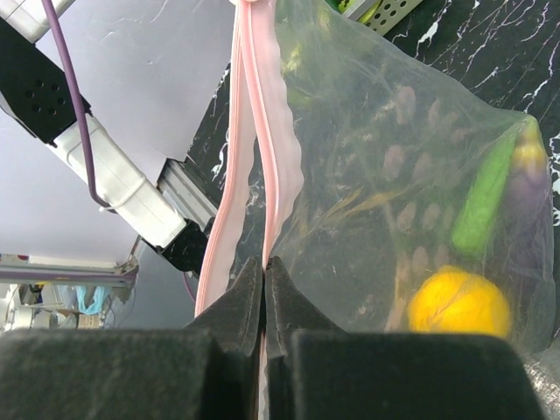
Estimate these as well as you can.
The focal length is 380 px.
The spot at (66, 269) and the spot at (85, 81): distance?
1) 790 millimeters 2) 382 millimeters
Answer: 2) 382 millimeters
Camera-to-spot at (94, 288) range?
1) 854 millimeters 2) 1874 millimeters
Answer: 1) 854 millimeters
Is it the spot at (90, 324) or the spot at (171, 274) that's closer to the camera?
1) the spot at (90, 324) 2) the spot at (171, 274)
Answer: 2) the spot at (171, 274)
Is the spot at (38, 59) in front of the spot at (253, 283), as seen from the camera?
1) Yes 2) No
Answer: 2) No
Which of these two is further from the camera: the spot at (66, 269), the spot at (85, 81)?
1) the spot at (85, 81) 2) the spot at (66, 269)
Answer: 2) the spot at (66, 269)
